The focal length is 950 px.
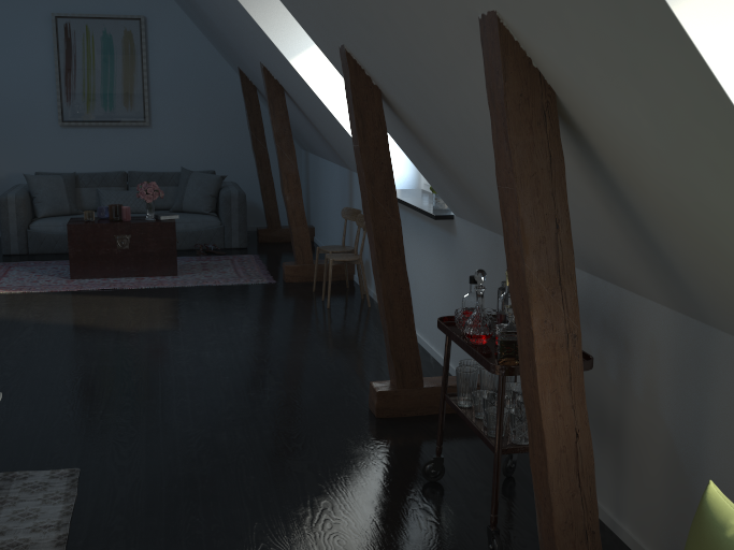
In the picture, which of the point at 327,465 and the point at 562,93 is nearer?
the point at 562,93

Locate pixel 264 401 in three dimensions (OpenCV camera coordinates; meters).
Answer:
(-0.55, 0.69, 5.18)

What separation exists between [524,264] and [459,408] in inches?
50.9

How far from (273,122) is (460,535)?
5.13 metres

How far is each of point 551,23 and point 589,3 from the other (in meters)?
0.25

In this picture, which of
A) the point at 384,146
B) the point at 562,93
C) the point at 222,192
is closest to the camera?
the point at 562,93

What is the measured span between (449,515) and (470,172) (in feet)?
4.96

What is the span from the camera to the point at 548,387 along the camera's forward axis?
2749 millimetres

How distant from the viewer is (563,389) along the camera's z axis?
2.76 m

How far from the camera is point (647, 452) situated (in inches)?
133

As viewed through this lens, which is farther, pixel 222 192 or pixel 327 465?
pixel 222 192

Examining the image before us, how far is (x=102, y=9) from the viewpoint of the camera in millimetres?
10545

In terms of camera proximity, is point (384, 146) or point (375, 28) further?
point (384, 146)

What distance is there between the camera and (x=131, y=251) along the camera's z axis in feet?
27.8

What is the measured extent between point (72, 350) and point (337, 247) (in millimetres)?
2477

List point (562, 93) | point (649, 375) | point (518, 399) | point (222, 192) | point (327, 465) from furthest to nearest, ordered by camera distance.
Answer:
point (222, 192) > point (327, 465) > point (518, 399) > point (649, 375) > point (562, 93)

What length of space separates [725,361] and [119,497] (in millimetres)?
2463

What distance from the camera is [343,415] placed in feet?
16.2

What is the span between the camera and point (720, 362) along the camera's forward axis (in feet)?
9.54

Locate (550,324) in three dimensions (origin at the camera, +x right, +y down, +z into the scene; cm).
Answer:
(53, 14, 271)

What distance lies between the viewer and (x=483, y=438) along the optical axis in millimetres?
3526

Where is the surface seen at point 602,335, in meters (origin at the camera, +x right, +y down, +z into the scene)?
(0.92, 0.24, 3.70)

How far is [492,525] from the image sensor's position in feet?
11.2
